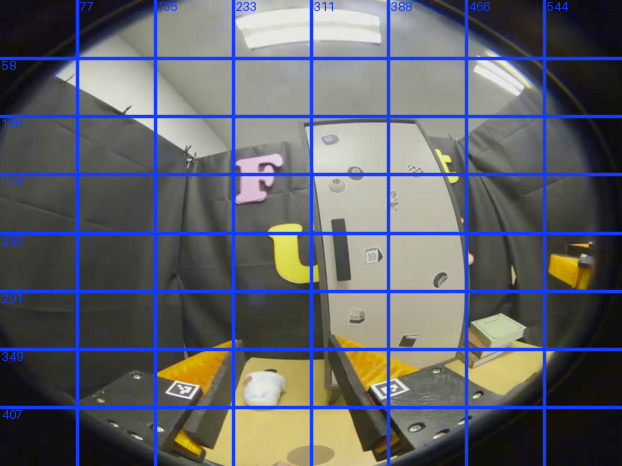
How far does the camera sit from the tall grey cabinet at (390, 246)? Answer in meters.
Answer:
0.442 metres
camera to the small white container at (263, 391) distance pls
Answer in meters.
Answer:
0.417 metres
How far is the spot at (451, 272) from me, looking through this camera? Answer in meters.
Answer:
0.398 metres
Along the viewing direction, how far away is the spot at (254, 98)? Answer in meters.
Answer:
1.872 metres
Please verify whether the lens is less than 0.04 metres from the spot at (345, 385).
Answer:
no
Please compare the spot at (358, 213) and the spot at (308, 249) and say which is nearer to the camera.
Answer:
the spot at (358, 213)
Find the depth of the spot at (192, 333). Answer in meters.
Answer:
0.851 metres
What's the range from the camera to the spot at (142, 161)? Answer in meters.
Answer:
0.783 metres
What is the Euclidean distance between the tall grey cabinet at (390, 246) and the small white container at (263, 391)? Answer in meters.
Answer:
0.567 metres
